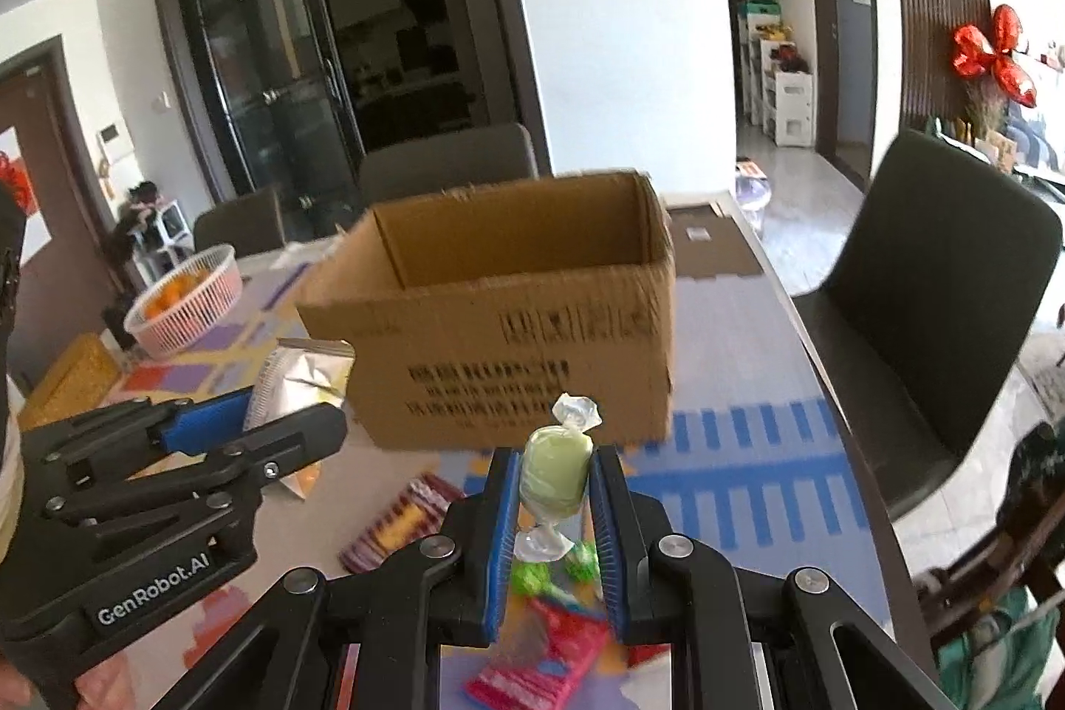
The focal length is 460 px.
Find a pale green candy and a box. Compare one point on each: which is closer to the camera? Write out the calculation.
Pale green candy: at (555, 472), depth ≈ 11.9 cm
Box: at (518, 346), depth ≈ 25.8 cm
Compare the depths: 11.9 < 25.8
Answer: pale green candy
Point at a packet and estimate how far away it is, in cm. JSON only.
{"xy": [300, 379], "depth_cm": 13.8}
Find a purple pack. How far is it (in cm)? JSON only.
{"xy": [399, 523], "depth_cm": 27.2}
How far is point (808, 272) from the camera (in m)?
1.683
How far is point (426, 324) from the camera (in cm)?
25.2
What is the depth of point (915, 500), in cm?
43.7
